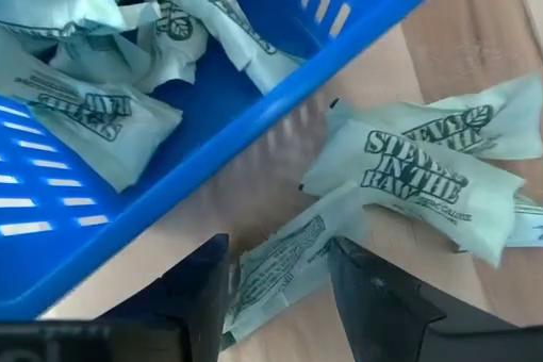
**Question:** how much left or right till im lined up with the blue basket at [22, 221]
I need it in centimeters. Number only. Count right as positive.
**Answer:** -6.0

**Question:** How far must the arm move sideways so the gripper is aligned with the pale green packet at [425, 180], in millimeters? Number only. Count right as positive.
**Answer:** 39

